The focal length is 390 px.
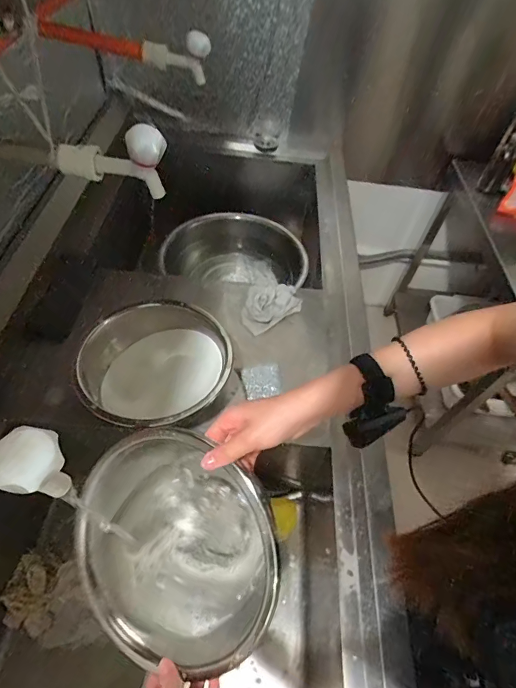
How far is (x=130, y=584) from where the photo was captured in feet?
1.63

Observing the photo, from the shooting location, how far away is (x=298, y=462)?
94.6 centimetres

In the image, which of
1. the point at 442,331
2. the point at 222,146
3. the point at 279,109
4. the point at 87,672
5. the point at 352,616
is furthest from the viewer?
the point at 222,146

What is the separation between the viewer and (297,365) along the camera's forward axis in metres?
0.87

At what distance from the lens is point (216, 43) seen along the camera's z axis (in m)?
1.15

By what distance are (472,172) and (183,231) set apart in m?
1.11

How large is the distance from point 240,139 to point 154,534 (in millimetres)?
1280

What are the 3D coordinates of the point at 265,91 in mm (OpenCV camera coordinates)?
(22, -785, 1202)

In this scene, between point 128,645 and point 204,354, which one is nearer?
point 128,645

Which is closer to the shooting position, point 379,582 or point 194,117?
point 379,582

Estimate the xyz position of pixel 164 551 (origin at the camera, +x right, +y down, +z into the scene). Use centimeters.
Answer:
(-13.0, 28.9, 53.6)

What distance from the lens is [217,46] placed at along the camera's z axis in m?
1.15

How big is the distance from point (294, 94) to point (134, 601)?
133.4cm

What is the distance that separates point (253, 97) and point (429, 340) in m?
1.13

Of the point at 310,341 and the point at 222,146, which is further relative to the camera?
the point at 222,146

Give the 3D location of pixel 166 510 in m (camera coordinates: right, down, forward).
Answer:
(-0.132, 0.241, 0.558)

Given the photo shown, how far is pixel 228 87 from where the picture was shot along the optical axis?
1206 millimetres

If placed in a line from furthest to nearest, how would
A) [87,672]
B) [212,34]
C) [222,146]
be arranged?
[222,146] > [212,34] > [87,672]

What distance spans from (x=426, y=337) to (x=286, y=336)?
1.507 feet

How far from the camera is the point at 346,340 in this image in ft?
2.97

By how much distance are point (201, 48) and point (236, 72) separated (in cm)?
48.4

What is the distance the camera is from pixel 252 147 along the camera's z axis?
1.38 metres

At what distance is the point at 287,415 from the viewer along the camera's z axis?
411 mm
